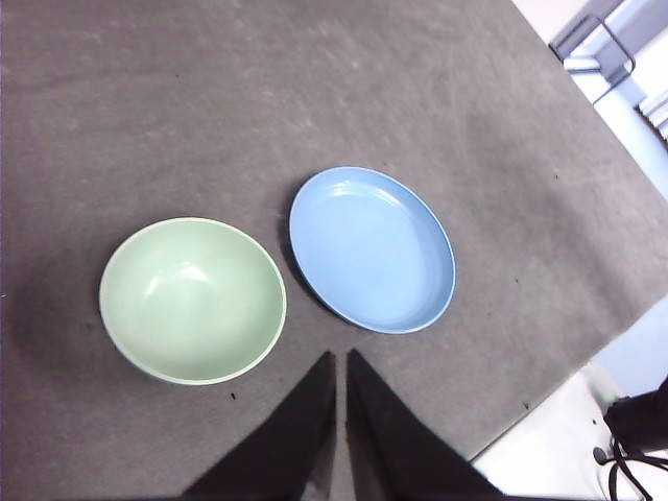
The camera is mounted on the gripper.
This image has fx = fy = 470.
[request] How far left/right must the TCP travel to sit in line with the blue plate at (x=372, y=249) in centimeters?
[reply] Right by 3.2 cm
[request] What lateral offset separates the green bowl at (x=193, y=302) from the gripper's fingertips in centimeters?
[reply] Left by 12.7 cm
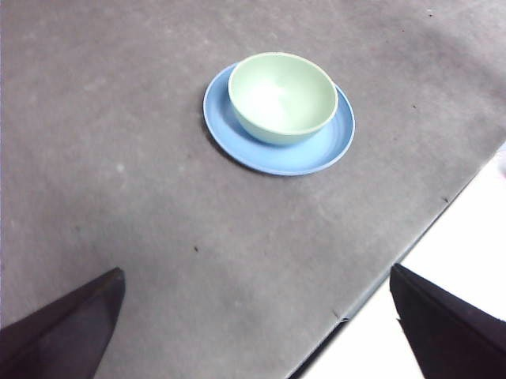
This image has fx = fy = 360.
[request] How far left/right must the TCP travel to sit in line with the pale green bowl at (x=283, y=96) in centimeters?
[reply] Right by 3.3 cm
[request] What lateral offset separates the blue plate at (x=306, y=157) from the gripper's fingertips in centimeters?
[reply] Right by 5.9 cm
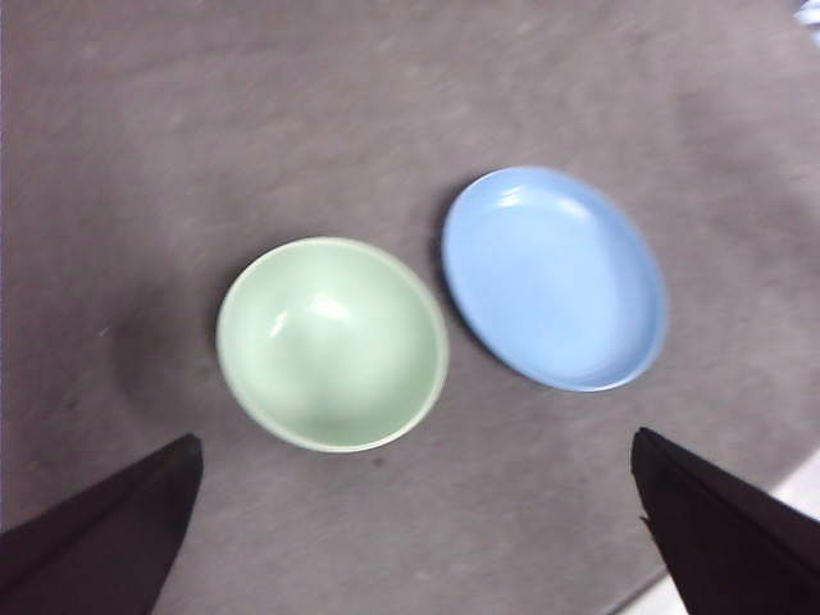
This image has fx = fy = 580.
[request] How far left/right must the TCP travel to sit in line with the green bowl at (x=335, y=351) in centimeters?
[reply] Left by 5.8 cm
[request] What lateral offset separates the blue plate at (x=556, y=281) from the gripper's fingertips in centimeters?
[reply] Right by 11.4 cm
